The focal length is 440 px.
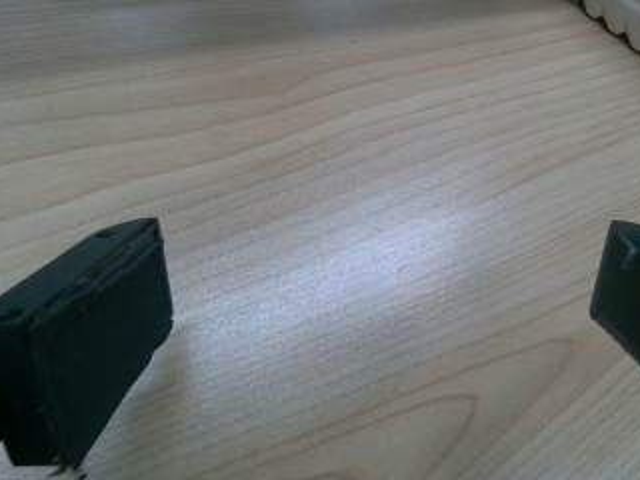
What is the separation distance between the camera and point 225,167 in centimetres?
14.2

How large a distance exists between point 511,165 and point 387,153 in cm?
5.1

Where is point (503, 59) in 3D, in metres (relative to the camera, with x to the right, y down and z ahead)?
(0.086, -0.085, 0.197)

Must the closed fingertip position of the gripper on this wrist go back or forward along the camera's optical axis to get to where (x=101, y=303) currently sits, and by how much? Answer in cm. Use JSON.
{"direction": "back", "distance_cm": 4.2}

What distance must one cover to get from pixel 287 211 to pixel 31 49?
0.338 feet

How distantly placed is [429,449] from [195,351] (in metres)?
0.065

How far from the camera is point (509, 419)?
0.383 ft

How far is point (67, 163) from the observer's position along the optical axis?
0.438 feet

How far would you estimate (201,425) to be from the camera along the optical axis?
10.5cm

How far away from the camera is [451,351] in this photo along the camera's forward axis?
0.406 ft

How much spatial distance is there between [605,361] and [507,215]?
0.057 metres

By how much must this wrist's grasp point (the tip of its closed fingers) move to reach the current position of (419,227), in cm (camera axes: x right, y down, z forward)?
(1.4, -0.6, 3.2)

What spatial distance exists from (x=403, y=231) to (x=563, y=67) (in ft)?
0.450

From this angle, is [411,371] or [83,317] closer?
[83,317]

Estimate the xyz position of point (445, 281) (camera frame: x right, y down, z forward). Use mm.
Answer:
(40, 13, 135)

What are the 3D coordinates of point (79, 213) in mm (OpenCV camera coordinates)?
(-67, -8, 127)

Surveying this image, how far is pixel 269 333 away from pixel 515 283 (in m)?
0.081

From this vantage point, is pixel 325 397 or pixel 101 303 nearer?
pixel 101 303

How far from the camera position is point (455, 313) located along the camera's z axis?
130 mm

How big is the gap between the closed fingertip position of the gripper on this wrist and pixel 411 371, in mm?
36

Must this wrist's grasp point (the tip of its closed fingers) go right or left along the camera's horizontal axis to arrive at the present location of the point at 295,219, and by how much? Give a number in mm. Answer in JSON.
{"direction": "left", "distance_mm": 26}

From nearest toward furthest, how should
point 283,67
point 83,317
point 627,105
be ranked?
point 83,317
point 283,67
point 627,105

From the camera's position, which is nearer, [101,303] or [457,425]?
[101,303]

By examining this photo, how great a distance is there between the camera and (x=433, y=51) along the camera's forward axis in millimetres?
190

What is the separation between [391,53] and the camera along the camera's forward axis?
18.4cm

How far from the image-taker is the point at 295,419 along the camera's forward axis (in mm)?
109

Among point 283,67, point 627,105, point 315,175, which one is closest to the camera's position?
point 315,175
